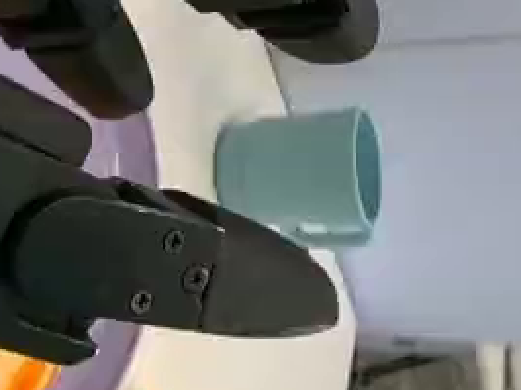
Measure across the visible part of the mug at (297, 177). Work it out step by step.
Actual span ≈ 10.7 cm
Edge pixels: (216, 177), (380, 177)
Span in pixels = 380 - 216 = 164 px
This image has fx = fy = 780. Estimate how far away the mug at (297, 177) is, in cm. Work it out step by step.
Depth = focal length * actual span / span in pixels = 780 * 10.7 / 164 = 50.9 cm
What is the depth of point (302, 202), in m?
0.469
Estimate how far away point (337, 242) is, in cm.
51.0
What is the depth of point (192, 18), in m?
0.489
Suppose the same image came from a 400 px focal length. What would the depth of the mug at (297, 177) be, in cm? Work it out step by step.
Depth = focal length * actual span / span in pixels = 400 * 10.7 / 164 = 26.1 cm
